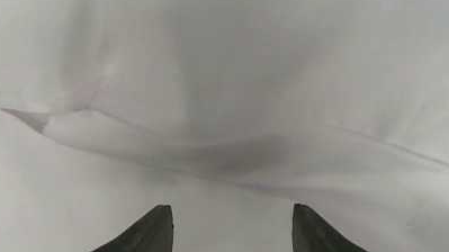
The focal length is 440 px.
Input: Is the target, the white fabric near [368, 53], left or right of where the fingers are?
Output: Right
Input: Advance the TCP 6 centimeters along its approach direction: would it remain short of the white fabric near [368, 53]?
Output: Nope
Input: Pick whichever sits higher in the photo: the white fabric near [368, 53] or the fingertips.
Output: The white fabric near [368, 53]
